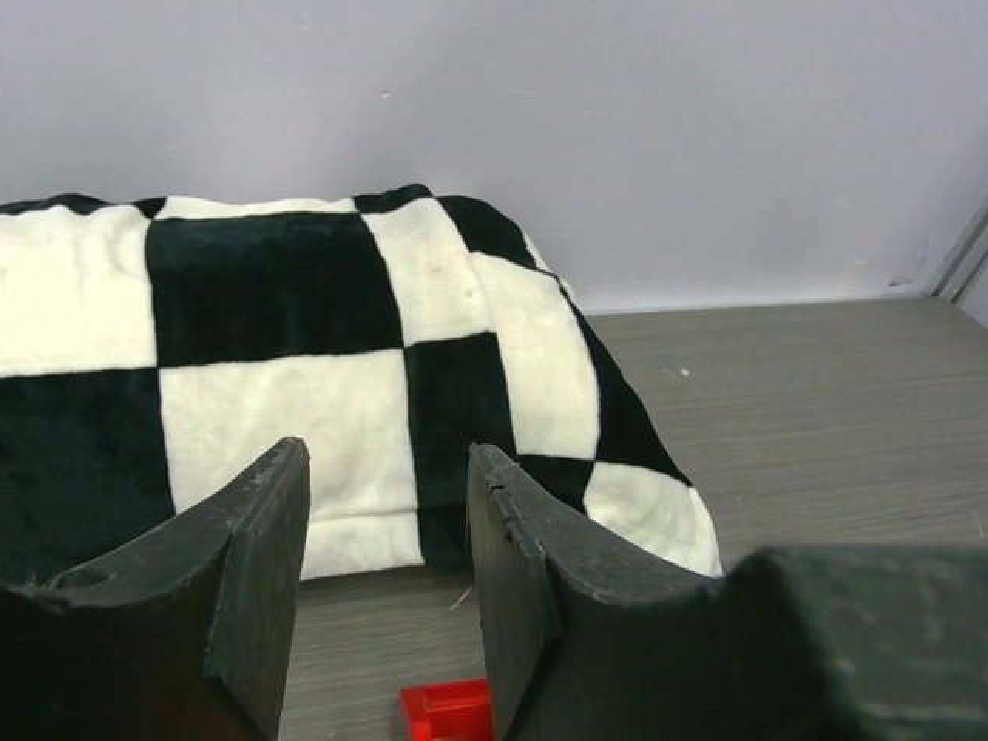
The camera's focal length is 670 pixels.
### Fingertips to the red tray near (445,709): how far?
~28.0 cm

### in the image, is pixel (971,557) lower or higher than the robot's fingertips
lower

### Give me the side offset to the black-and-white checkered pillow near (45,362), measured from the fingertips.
left 19.5 cm

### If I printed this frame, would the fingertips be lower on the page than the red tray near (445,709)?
no

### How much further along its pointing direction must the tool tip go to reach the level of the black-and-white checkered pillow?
~16.2 cm

